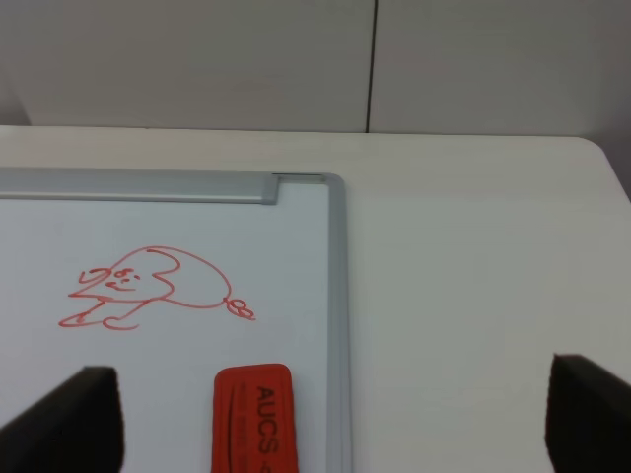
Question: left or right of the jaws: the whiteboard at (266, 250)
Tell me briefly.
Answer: Going by the photo, left.

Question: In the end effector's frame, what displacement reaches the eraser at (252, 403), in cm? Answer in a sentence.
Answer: That's 4.6 centimeters to the left, 19.0 centimeters down and 24.2 centimeters forward.

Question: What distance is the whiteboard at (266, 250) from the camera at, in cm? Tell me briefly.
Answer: 55.2 centimeters, roughly.

